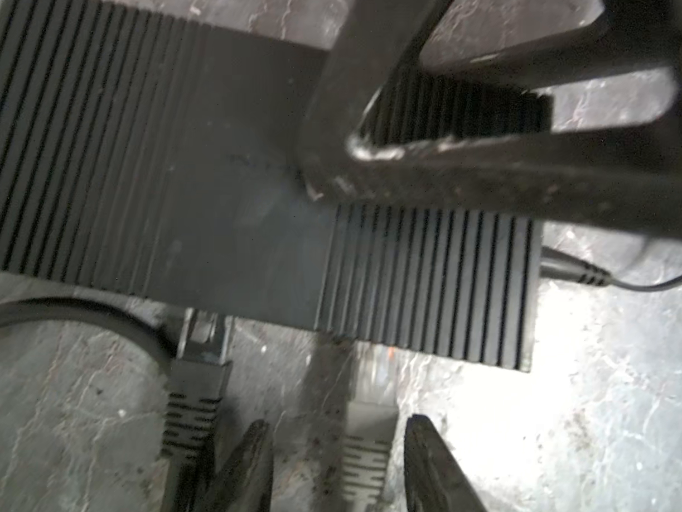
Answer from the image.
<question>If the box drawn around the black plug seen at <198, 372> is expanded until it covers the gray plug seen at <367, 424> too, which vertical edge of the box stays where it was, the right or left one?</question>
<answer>left</answer>
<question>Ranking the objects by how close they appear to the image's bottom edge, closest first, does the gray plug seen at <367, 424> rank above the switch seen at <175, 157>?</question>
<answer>yes</answer>
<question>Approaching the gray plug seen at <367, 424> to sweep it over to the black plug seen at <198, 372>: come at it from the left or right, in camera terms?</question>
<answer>right</answer>
